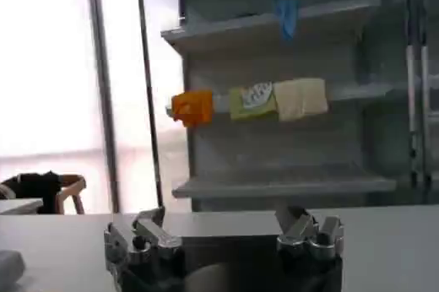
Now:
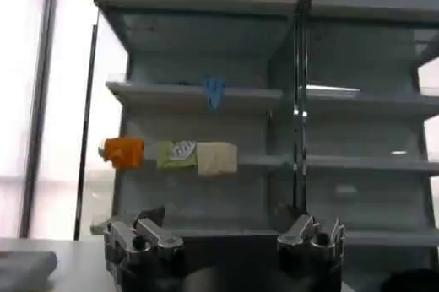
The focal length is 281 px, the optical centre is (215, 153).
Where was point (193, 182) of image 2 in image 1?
[275, 130]
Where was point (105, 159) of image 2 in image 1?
[175, 119]
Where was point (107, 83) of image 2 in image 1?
[162, 34]
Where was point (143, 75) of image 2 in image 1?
[199, 15]
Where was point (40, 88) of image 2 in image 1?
[100, 56]
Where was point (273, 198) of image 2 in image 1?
[374, 138]
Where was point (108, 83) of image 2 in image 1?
[163, 33]
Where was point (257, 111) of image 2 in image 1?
[342, 33]
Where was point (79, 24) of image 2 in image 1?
out of view
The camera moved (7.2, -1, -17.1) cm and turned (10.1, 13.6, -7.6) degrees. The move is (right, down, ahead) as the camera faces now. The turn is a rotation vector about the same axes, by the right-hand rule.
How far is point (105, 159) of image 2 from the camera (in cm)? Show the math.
Same point in image 1: (175, 119)
Lens distortion: small
Without the rotation = (175, 119) rotated by (-10.1, -13.6, 7.6) degrees = (106, 158)
Shift in x = 106 - 105 = 1 px, too small to triangulate
Estimated depth ≈ 132.7 cm
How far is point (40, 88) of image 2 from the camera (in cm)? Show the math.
Same point in image 1: (100, 56)
Lens distortion: small
Without the rotation = (100, 56) rotated by (-10.1, -13.6, 7.6) degrees = (34, 80)
Shift in y = 80 - 88 = -8 px, too small to triangulate
Estimated depth ≈ 198.3 cm
